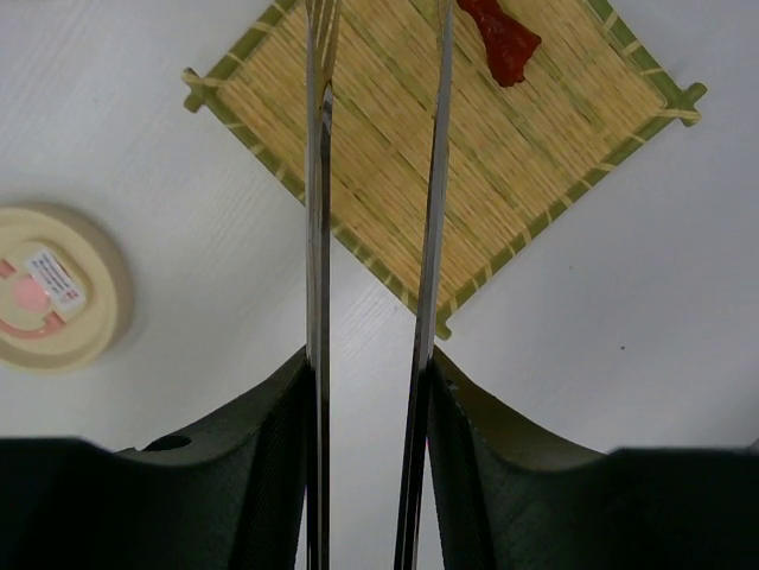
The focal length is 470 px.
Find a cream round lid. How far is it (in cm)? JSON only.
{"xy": [64, 276], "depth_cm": 29.7}
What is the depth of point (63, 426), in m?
0.348
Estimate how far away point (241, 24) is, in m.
0.274
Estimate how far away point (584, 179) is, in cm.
29.5
